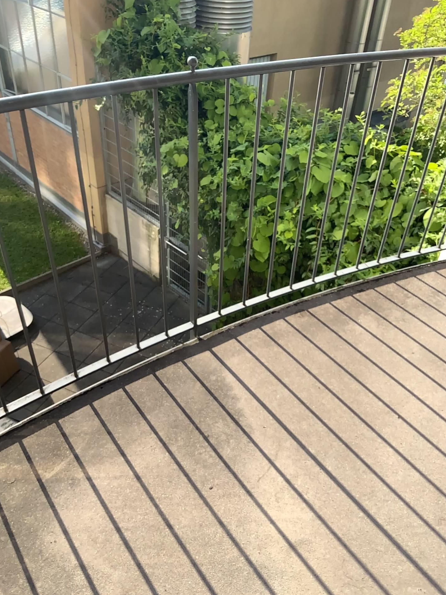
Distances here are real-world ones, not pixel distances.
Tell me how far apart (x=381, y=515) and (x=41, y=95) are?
1500 millimetres

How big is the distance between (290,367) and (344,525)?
64 centimetres

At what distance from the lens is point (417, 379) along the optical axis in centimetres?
195

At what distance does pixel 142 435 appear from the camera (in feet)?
5.53

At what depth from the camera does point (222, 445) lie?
1.68 meters

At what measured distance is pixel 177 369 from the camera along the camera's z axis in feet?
6.35

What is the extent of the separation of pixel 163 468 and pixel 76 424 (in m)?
0.35

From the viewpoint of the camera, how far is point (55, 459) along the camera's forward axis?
1.60 m

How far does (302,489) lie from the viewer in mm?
1564

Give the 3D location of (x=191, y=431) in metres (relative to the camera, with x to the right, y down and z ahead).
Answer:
(-0.11, 0.46, 1.71)

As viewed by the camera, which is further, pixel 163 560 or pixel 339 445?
pixel 339 445

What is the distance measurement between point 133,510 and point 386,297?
1.48 m

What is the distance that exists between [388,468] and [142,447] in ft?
2.65

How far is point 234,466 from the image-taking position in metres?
1.61

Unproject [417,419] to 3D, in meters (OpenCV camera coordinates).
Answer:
(0.70, 0.44, 1.81)

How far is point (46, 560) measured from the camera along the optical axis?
4.45ft

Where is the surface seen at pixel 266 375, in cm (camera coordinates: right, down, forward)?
(17, 30, 194)

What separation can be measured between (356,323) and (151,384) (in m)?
0.93

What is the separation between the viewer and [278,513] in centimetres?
150
